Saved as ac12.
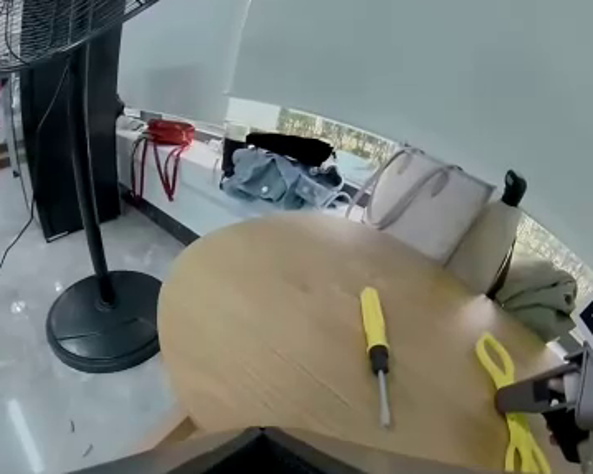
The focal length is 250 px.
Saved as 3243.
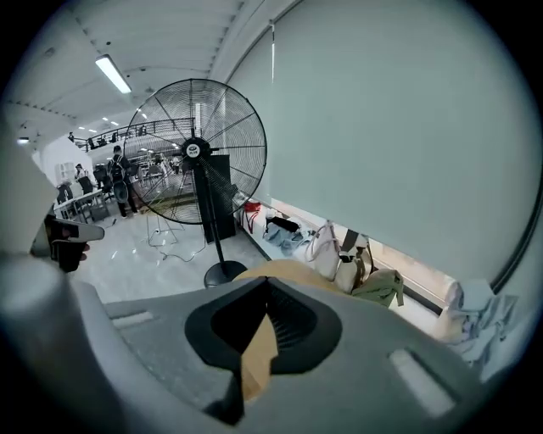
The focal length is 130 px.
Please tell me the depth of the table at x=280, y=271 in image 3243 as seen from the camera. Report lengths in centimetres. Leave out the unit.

64.2

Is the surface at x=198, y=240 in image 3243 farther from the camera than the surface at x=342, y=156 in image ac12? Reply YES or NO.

YES.

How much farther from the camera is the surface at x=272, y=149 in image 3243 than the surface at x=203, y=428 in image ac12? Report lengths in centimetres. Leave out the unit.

99.1

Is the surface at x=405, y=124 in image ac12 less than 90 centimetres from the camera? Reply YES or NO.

YES.

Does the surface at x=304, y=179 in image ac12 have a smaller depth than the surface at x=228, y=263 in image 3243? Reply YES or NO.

YES.

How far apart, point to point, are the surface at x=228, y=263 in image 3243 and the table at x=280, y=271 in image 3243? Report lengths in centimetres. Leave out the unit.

76.2

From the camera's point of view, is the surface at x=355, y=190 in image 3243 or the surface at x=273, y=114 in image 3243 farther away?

surface at x=273, y=114 in image 3243

